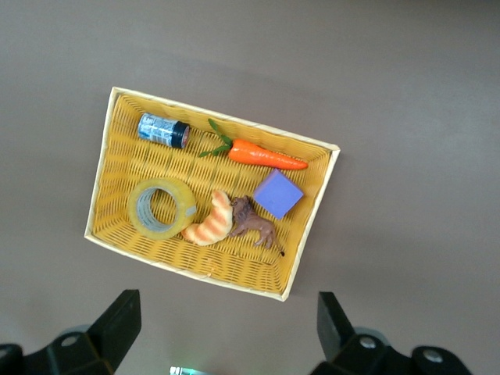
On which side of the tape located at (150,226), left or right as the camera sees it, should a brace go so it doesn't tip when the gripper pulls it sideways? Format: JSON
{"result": "right"}
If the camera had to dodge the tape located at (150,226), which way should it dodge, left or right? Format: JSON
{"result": "right"}
